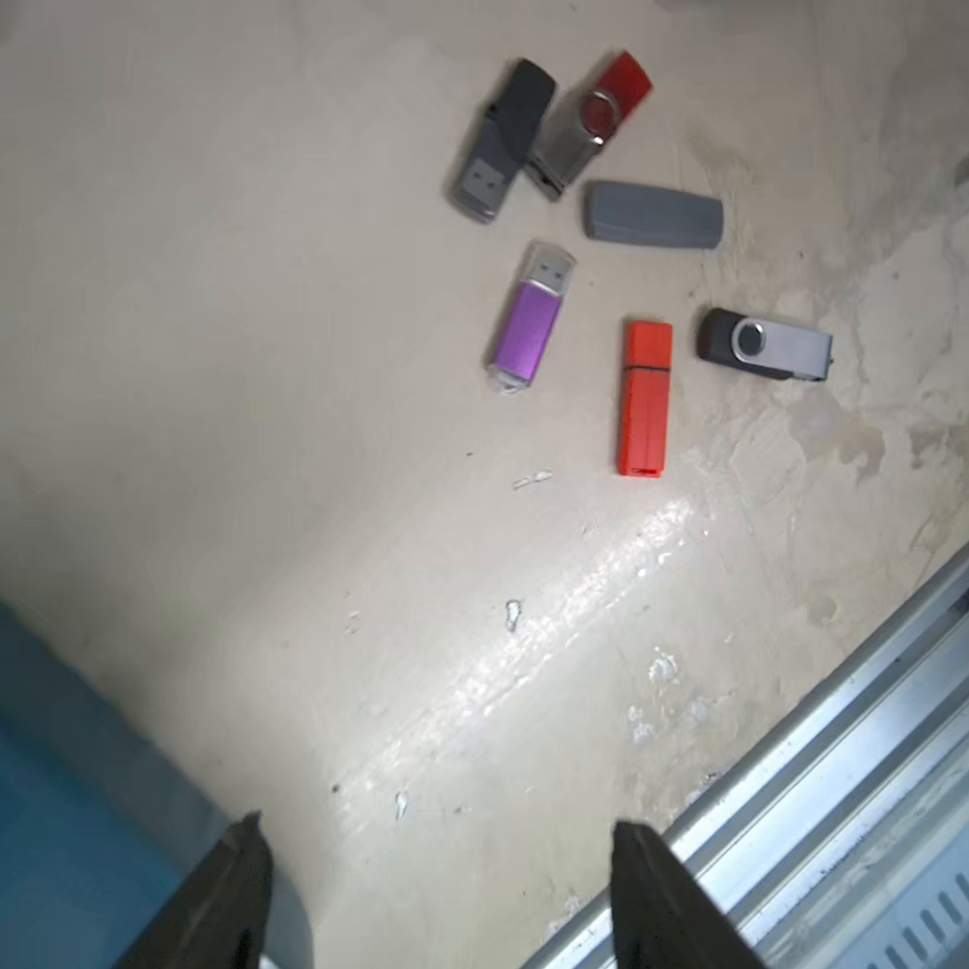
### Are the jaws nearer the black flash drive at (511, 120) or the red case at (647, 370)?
the red case

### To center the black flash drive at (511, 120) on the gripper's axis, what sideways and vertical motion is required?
23 mm right, 111 mm up

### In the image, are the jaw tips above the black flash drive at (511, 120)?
no

